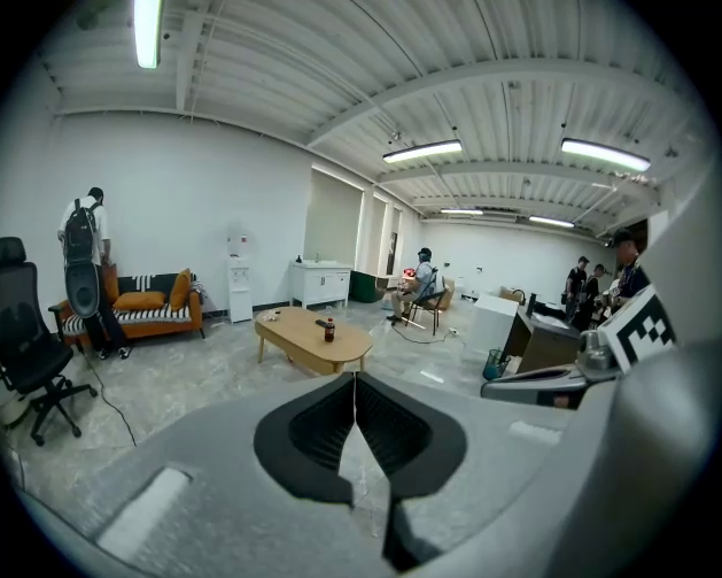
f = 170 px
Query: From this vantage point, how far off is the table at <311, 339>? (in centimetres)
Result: ~110.2cm
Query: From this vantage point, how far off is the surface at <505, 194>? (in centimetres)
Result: ~321.9cm
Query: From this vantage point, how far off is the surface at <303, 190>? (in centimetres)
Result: ~265.3cm
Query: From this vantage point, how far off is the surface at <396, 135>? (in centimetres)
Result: ~169.4cm
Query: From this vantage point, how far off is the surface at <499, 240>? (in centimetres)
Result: ~429.1cm
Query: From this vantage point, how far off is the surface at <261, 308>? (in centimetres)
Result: ~254.5cm
